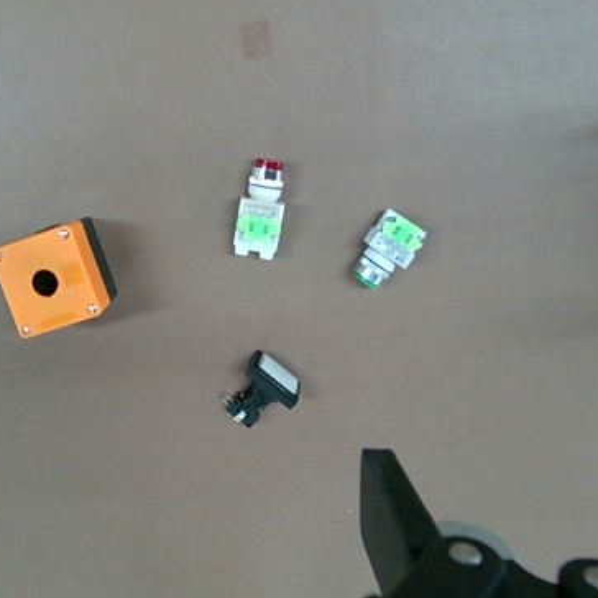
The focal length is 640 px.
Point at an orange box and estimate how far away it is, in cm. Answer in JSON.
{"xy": [56, 280], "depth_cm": 52.1}
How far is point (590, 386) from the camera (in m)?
0.554
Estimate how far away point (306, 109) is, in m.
0.536
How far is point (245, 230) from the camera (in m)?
0.529
